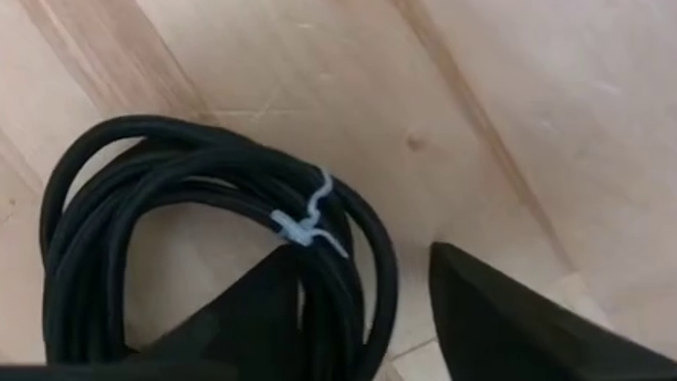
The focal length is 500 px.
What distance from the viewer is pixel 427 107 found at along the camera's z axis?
96 mm

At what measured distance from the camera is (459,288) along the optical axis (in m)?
0.087

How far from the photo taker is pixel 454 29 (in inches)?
3.56

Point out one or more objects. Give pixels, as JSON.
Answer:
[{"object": "coil", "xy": [361, 282]}, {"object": "white tie", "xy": [310, 228]}]

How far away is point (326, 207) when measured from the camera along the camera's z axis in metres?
0.094

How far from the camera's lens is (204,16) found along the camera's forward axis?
0.095 m

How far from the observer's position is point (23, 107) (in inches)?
4.21

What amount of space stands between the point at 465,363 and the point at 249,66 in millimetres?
68

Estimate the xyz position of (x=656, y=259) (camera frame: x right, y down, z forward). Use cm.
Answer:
(6.2, 1.3, 9.9)

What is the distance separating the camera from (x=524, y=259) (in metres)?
0.103

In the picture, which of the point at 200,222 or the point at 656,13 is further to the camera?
the point at 200,222

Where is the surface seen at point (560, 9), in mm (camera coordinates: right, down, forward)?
(39, -32, 87)

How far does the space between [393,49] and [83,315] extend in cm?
8.2

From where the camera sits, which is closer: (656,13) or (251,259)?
(656,13)

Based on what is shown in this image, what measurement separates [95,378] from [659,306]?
0.351 ft

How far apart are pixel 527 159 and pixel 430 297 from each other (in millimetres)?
35

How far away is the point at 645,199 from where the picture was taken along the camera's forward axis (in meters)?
0.096
